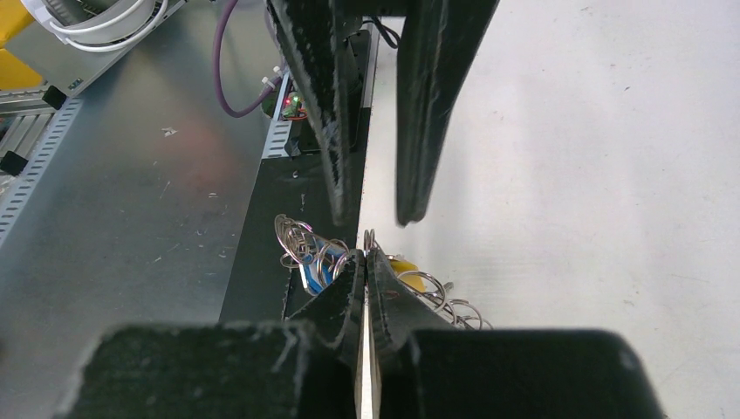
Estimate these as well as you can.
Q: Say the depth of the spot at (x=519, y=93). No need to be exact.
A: Approximately 41 cm.
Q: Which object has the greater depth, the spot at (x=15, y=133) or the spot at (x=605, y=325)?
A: The spot at (x=15, y=133), I'd say.
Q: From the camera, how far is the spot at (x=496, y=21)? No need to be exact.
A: Close to 47 cm.
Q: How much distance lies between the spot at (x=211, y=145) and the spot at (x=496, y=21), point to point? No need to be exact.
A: ~39 cm
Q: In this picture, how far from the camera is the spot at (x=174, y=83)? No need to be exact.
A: About 55 cm from the camera.
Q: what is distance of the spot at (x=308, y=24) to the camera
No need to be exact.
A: Maybe 9 cm.
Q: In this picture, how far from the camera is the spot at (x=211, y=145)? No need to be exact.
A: Roughly 47 cm.
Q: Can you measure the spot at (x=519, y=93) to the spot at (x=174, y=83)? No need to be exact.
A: roughly 47 cm
